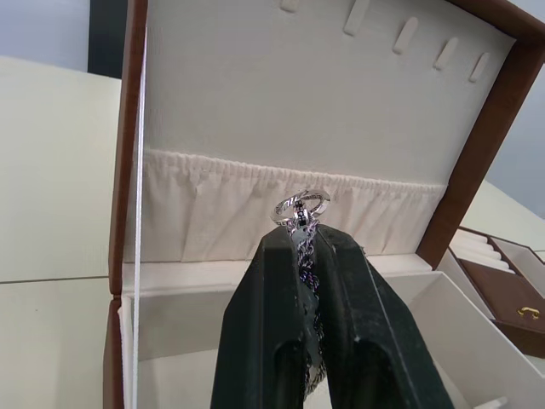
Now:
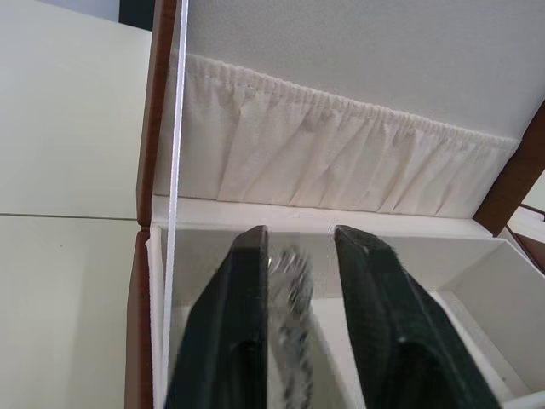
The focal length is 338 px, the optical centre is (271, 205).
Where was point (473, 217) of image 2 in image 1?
[415, 252]
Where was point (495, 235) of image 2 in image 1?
[433, 268]
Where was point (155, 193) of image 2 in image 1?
[125, 262]
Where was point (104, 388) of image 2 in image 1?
out of view
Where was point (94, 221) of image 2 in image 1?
[71, 282]
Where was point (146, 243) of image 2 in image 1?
[118, 311]
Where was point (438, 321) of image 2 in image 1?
on the gripper
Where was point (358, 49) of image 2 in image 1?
[295, 131]
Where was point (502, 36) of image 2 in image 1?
[416, 108]
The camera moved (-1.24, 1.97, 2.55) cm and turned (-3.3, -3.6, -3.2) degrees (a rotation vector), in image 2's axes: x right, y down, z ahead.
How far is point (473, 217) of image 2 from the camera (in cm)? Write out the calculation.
Same point in image 1: (415, 252)
Lens distortion: small
Without the rotation = (415, 252) rotated by (3.3, 3.6, 3.2) degrees = (437, 242)
Parallax in x = 437 - 473 = -36 px
Pixels from centre = 437 - 271 = 166 px
Depth = (focal length * move right - pixels from centre * move ahead) / parallax = (338 * (-1.24) - 166 * 2.55) / (-36) = (-419.12 - 423.3) / (-36) = -842.42 / (-36) = 23.4 cm
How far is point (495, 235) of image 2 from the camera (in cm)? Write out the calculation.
Same point in image 1: (433, 268)
Lens distortion: small
Without the rotation = (433, 268) rotated by (3.3, 3.6, 3.2) degrees = (455, 259)
Parallax in x = 455 - 495 = -40 px
Pixels from centre = 455 - 271 = 184 px
Depth = (focal length * move right - pixels from centre * move ahead) / parallax = (338 * (-1.24) - 184 * 2.55) / (-40) = (-419.12 - 469.2) / (-40) = -888.32 / (-40) = 22.2 cm
